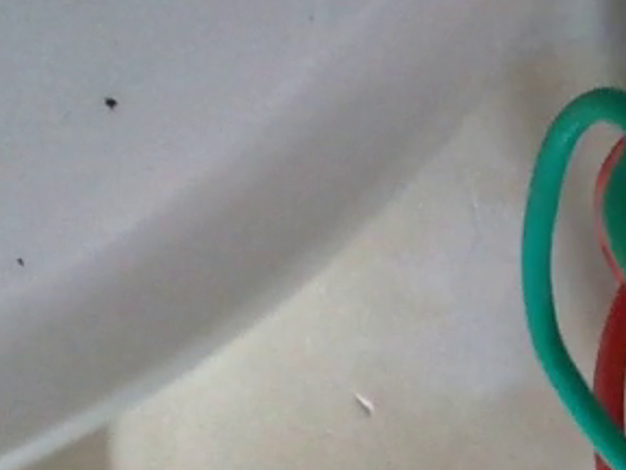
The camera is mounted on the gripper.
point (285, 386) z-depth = 0.099 m.
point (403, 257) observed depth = 0.100 m.
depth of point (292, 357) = 0.100 m.
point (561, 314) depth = 0.098 m.
